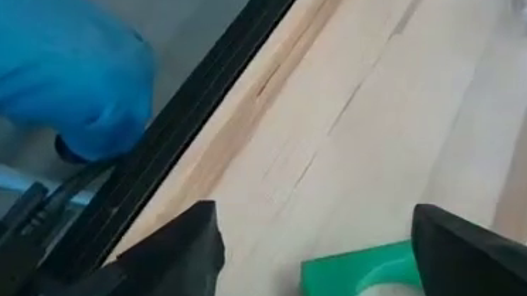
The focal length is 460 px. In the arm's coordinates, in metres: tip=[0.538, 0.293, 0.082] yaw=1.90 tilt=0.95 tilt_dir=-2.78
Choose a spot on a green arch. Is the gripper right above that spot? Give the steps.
Green arch: pixel (354, 293)
Going straight down, the gripper lands at: (314, 287)
Offset right in the image ≈ 0.013 m
Offset up in the image ≈ -0.001 m
Image right, in the arm's axes = (cos(yaw), sin(yaw)) = (cos(1.90), sin(1.90)) = (-0.323, 0.946)
Image up, in the arm's axes = (-sin(yaw), cos(yaw)) = (-0.946, -0.323)
Move = offset right × image right + offset up × image up = 0.013 × (-0.323, 0.946) + (-0.001) × (-0.946, -0.323) = (-0.003, 0.013) m
Goal = tip + move = (0.538, 0.293) + (-0.003, 0.013) = (0.535, 0.306) m
Distance to move = √((-0.003)² + 0.013²) = 0.013 m
Lined up (within 0.02 m)? 0.013 < 0.02, so yes
